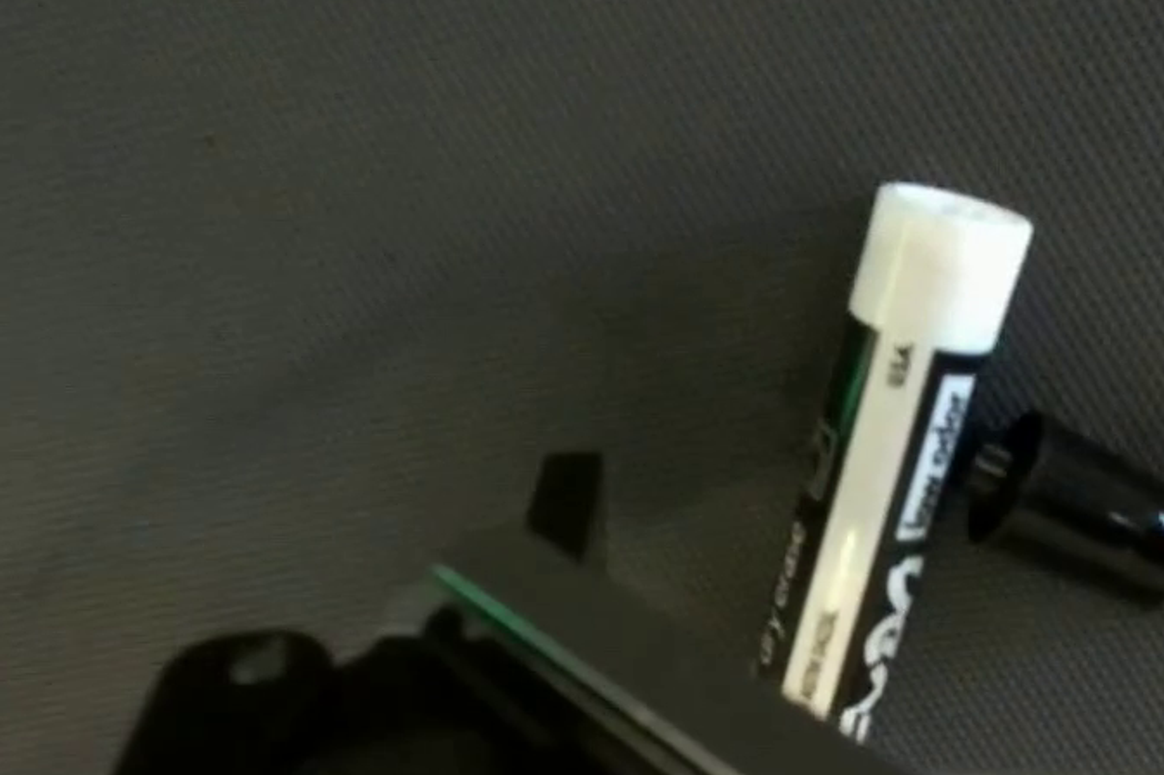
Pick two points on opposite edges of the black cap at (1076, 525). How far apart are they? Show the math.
Real size: about 1.7 cm
Edge pixels: (1062, 569), (1103, 448)
Size in pixels = sqrt((1103 - 1062)^2 + (569 - 448)^2) = 128 px
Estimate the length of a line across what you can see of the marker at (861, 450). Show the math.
Real size: about 1.6 cm
Edge pixels: (813, 435), (948, 479)
Size in pixels = sqrt((948 - 813)^2 + (479 - 435)^2) = 142 px
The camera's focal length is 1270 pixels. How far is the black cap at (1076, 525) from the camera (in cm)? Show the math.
Depth = focal length * real size / size in pixels = 1270 * 1.7 / 128 = 16.9 cm
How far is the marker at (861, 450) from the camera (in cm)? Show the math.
Depth = focal length * real size / size in pixels = 1270 * 1.6 / 142 = 14.3 cm
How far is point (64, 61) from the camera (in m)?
0.165
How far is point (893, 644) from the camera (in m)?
0.157
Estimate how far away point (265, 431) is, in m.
0.174
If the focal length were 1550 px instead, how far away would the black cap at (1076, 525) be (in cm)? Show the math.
Depth = focal length * real size / size in pixels = 1550 * 1.7 / 128 = 20.6 cm
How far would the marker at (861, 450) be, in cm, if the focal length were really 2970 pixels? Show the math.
Depth = focal length * real size / size in pixels = 2970 * 1.6 / 142 = 33.5 cm
